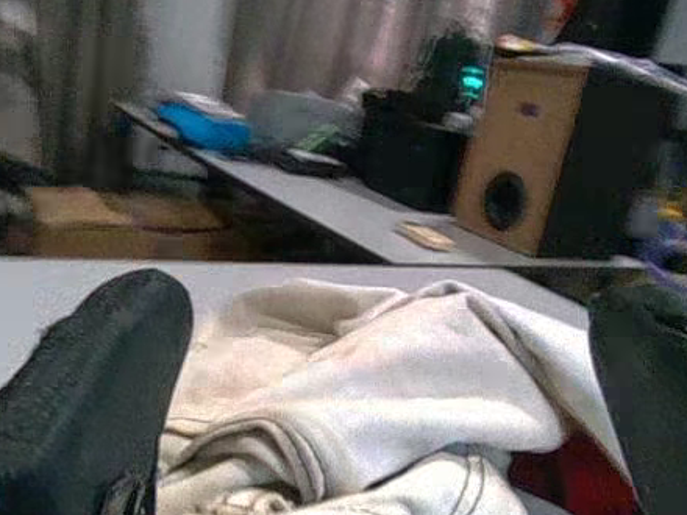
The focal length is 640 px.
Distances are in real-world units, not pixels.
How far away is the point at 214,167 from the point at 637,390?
125.9 cm

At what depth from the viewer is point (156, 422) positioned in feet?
0.282

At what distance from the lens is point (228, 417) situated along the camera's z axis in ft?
0.679

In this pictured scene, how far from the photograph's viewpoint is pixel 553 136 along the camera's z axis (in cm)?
102.8

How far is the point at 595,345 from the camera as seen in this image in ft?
0.320

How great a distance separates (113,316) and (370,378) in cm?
16.5

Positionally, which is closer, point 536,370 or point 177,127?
point 536,370

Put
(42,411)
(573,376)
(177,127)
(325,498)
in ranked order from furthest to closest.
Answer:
(177,127)
(573,376)
(325,498)
(42,411)

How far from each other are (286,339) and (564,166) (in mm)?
765

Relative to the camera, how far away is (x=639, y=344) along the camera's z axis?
0.084m

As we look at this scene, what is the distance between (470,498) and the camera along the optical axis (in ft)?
0.685

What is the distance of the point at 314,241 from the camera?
3.336ft

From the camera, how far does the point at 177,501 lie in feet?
0.625

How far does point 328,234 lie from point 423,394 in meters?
0.752

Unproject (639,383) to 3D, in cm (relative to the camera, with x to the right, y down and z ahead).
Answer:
(3.9, 1.7, 8.4)

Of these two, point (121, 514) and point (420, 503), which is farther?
point (420, 503)

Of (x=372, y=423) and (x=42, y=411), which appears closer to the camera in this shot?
(x=42, y=411)

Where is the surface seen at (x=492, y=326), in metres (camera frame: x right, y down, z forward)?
(0.065, 0.030, 0.277)

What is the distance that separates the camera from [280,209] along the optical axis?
1.088m

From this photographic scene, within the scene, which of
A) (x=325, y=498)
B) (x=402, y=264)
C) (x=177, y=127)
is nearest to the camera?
(x=325, y=498)

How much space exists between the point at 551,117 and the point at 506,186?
141 mm

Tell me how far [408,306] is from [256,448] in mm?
107

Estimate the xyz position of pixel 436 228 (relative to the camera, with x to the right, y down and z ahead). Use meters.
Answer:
(0.165, -0.051, 1.143)
